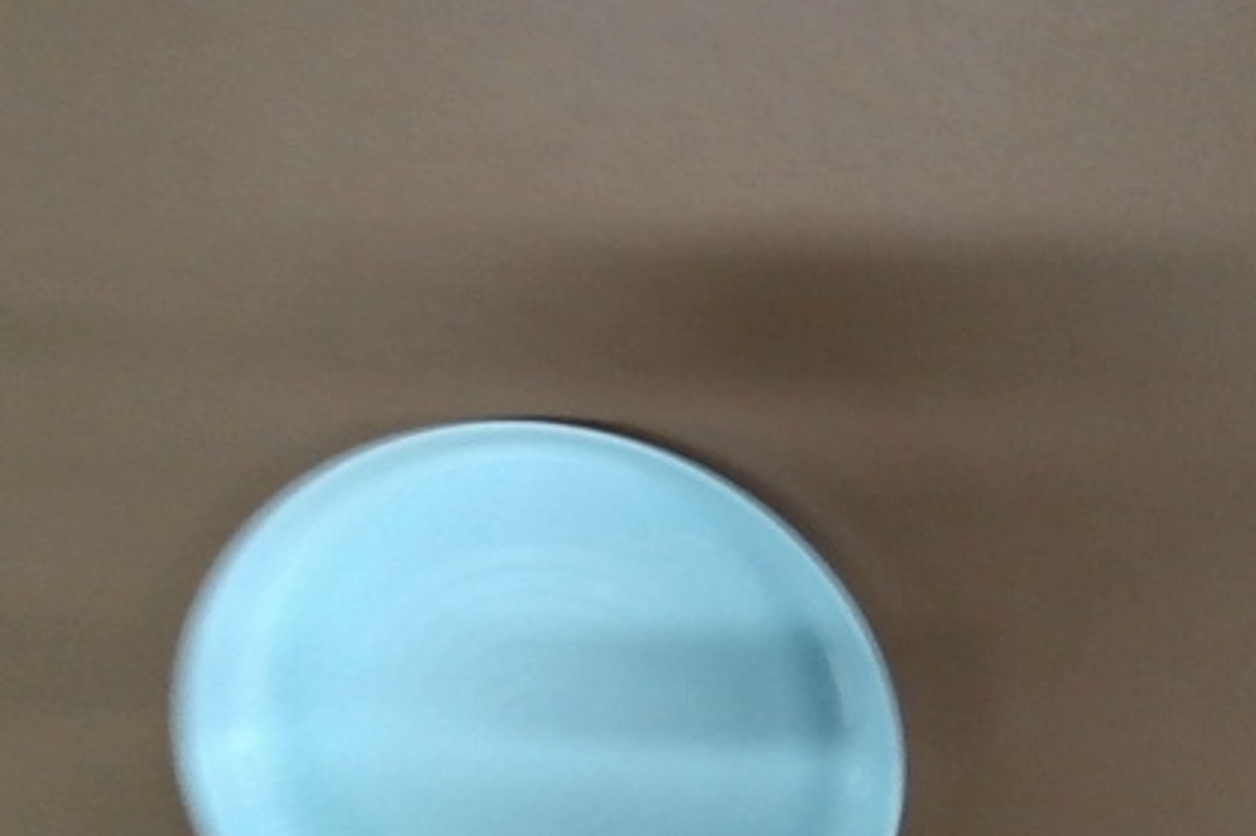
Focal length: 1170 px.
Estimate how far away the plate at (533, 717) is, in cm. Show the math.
Physical span ≈ 19.4 cm
Edges: (175, 742), (899, 742)
Span in pixels = 899 - 175 = 724 px
Depth = focal length × physical span / span in pixels = 1170 × 19.4 / 724 = 31.4 cm
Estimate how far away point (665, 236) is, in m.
0.27
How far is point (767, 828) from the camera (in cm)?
31.6
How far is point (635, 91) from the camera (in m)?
0.26
